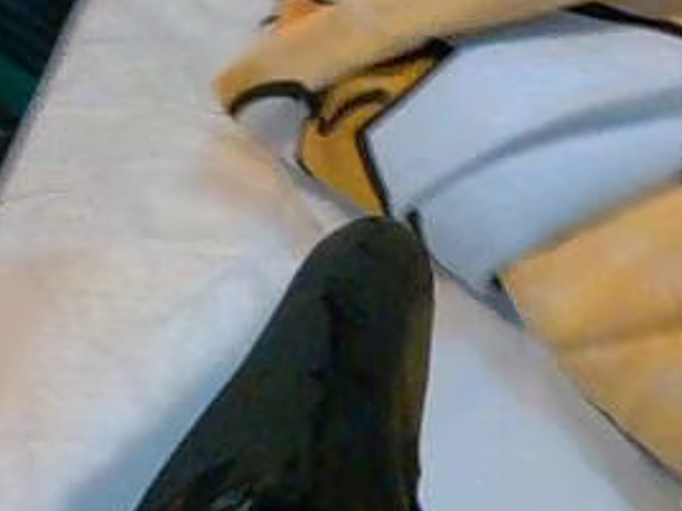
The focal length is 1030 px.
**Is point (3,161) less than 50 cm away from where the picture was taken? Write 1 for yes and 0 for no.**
1

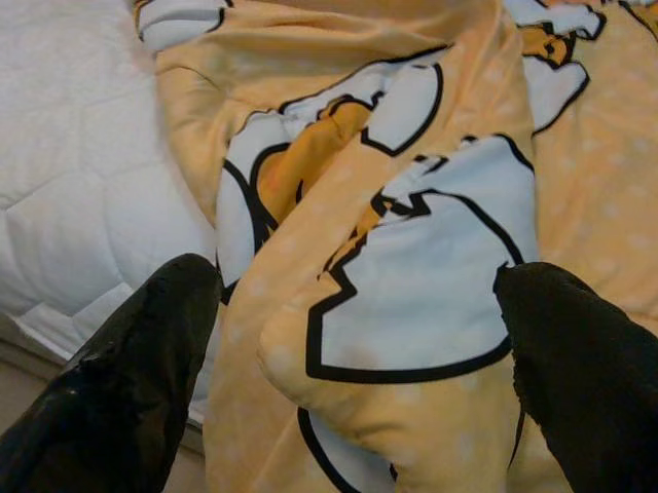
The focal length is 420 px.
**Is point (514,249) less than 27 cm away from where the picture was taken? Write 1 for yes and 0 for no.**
1

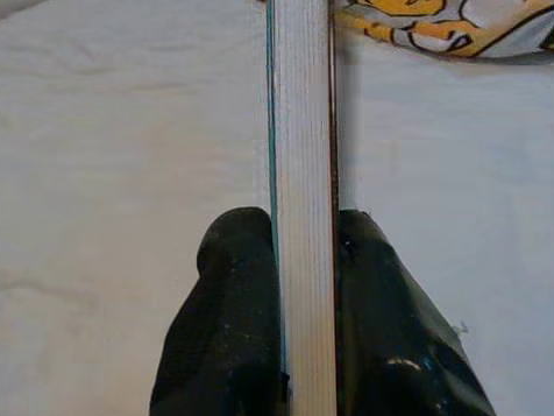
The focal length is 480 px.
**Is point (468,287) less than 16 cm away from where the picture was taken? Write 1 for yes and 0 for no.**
0

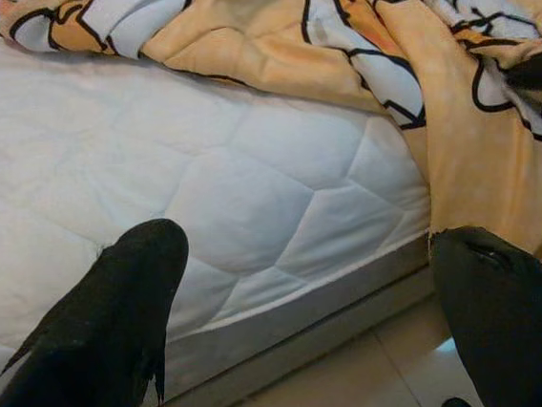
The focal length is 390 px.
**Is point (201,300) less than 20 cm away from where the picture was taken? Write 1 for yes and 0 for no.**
0

